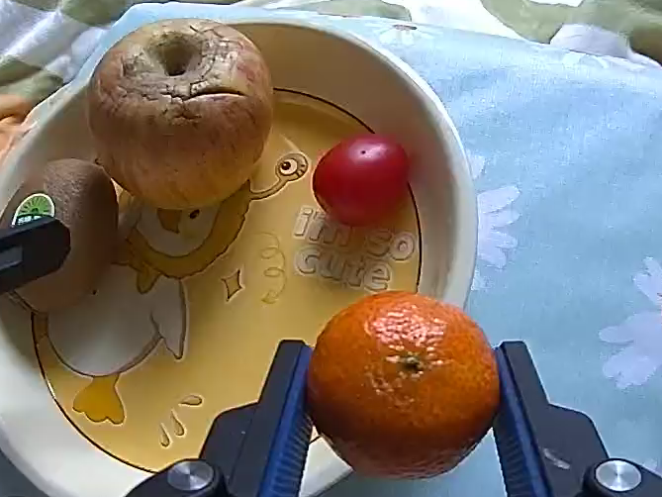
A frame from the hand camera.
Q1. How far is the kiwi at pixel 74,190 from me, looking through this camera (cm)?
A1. 20.8 centimetres.

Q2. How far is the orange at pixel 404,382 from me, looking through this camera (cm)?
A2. 10.0 centimetres.

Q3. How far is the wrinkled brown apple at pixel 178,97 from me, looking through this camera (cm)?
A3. 18.5 centimetres.

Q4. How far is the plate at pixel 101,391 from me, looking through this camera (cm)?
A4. 19.8 centimetres.

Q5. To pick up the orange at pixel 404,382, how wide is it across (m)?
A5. 0.034 metres.

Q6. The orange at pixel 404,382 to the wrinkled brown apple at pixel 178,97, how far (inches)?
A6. 5.1 inches.

